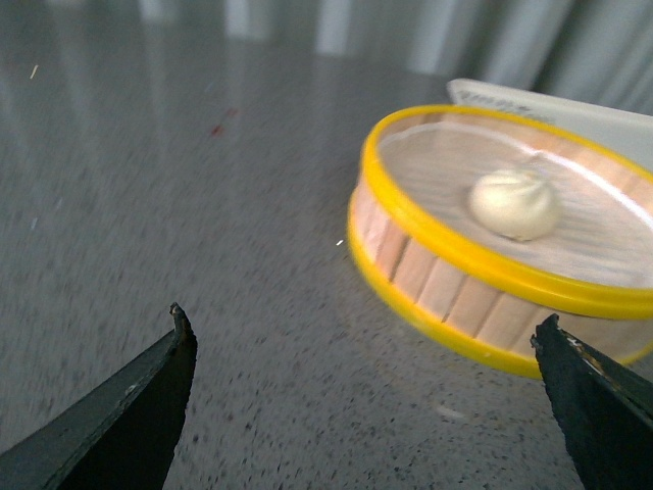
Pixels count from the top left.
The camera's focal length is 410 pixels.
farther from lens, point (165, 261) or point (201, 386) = Point (165, 261).
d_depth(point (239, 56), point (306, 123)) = 150 millimetres.
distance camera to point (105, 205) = 280 millimetres.
